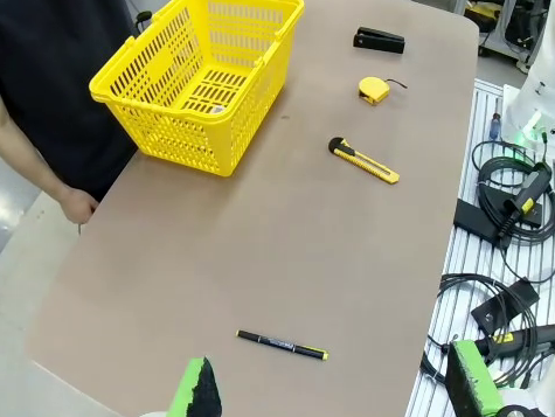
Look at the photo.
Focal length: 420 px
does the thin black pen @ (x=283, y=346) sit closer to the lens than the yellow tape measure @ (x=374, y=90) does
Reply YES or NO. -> YES
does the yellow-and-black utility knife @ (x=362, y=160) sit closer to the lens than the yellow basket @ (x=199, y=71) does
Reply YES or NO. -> YES
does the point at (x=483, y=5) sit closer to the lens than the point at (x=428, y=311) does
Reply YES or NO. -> NO
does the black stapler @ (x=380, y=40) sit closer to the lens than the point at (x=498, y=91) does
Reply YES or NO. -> YES
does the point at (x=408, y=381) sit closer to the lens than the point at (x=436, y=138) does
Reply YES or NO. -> YES
